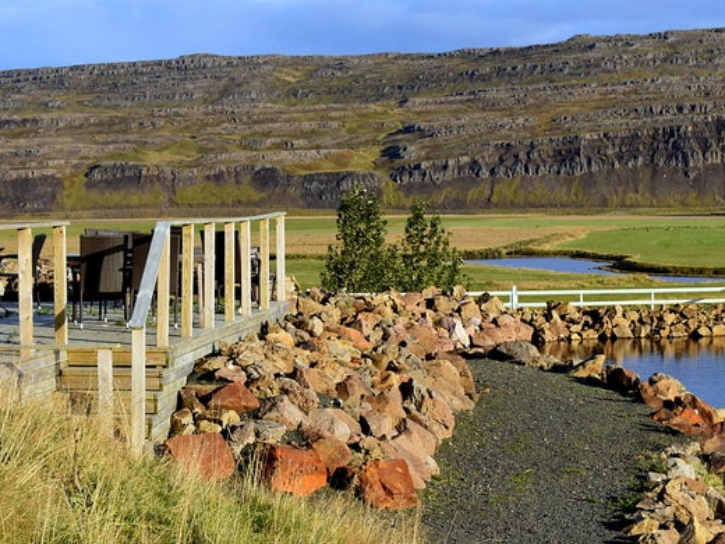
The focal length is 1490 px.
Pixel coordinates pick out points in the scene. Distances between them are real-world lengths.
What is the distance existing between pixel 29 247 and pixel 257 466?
237 cm

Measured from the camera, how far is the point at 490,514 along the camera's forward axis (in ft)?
36.9

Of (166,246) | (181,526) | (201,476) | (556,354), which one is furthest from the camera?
(556,354)

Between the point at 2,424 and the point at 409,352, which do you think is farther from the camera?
the point at 409,352

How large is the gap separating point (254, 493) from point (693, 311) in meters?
21.4

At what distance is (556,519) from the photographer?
36.9 feet

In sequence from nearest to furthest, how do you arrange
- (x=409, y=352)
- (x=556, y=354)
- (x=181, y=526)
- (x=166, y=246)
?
(x=181, y=526)
(x=166, y=246)
(x=409, y=352)
(x=556, y=354)

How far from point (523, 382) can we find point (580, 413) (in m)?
2.06

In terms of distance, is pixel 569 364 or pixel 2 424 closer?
pixel 2 424

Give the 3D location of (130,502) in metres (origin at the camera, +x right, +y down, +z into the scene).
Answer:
(-1.24, 1.23, 8.01)

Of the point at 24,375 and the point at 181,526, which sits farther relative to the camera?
the point at 24,375

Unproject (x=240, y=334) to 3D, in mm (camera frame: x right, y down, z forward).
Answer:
(-1227, 624, 15046)

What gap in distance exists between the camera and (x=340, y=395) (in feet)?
44.4

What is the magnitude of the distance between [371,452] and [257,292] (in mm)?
7088

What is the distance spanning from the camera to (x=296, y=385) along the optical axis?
42.0 ft

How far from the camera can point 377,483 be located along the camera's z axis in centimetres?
1078

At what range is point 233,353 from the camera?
13.7m

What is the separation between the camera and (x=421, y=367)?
1611 cm

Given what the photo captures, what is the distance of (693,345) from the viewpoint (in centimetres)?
2742

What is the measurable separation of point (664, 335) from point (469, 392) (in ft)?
42.6

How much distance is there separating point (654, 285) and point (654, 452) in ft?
85.9

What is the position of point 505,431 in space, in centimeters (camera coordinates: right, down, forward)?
(141, 157, 1468)

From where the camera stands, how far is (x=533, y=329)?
92.1ft
